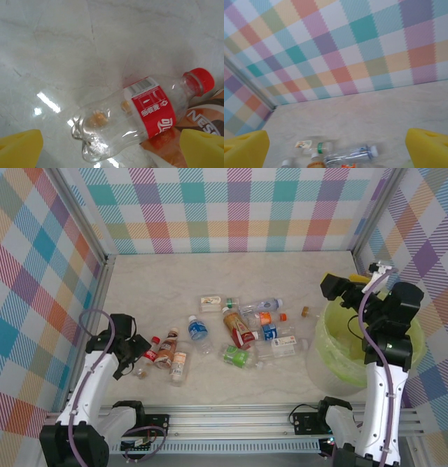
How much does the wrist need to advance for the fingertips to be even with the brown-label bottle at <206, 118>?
5.0 centimeters
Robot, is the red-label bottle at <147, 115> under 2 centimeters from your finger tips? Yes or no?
no
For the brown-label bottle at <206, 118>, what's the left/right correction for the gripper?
right 10.6 centimeters
